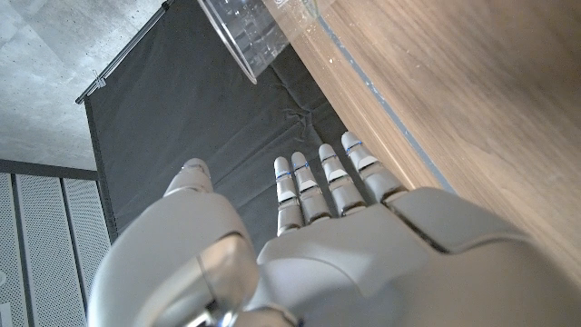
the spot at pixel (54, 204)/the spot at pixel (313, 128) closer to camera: The spot at pixel (313, 128)
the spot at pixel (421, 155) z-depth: 244 mm
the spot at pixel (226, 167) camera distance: 626 mm
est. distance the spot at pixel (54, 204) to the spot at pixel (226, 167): 1385 mm
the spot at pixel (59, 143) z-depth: 1222 mm
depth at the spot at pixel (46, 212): 1186 mm
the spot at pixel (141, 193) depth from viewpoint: 717 mm
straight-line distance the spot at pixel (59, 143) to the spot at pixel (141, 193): 1018 mm
